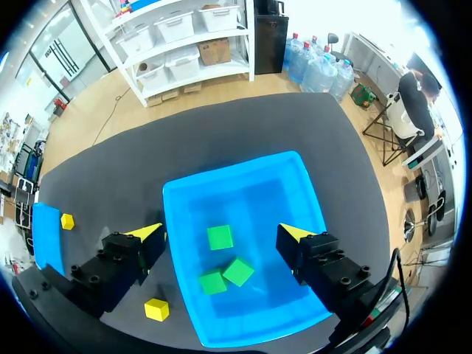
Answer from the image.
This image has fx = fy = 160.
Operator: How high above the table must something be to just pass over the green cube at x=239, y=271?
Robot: Its top is 3.9 centimetres up.
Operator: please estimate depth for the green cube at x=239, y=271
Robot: Its depth is about 16.3 centimetres.
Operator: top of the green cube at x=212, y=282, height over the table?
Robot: It reaches 3.5 centimetres.
